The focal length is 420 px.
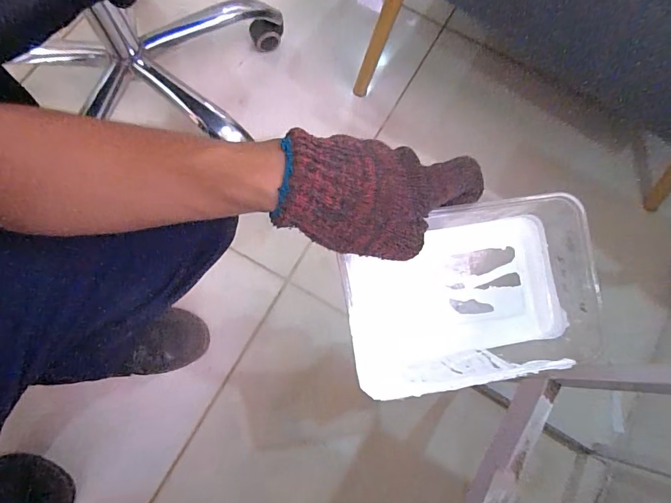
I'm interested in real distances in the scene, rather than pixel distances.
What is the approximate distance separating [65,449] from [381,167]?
64.0 centimetres

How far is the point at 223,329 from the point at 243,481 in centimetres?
22.4

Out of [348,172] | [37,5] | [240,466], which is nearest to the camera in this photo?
[348,172]

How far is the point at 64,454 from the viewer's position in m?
0.599

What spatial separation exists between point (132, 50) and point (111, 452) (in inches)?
23.52

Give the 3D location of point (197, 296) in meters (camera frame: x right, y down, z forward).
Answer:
(-0.219, 0.072, 0.662)

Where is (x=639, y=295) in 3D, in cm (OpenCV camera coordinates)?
(52.6, 7.6, 72.6)

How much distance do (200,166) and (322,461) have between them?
0.521 metres

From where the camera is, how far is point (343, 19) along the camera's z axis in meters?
0.862

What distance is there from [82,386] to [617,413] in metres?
0.839

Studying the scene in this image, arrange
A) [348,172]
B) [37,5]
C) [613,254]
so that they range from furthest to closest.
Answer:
1. [613,254]
2. [37,5]
3. [348,172]

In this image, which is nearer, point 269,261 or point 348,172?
point 348,172

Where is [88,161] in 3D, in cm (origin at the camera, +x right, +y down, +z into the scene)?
(-14.2, -5.2, 24.0)

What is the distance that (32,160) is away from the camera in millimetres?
240

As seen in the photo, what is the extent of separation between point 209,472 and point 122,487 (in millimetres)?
123

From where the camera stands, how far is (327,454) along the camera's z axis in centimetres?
61.5

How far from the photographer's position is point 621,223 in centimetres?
77.9

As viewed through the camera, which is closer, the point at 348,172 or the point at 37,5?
the point at 348,172

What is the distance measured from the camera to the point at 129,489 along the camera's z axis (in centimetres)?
60.7

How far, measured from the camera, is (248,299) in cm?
68.0

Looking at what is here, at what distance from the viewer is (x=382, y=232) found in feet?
0.820

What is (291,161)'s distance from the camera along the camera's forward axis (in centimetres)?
22.9
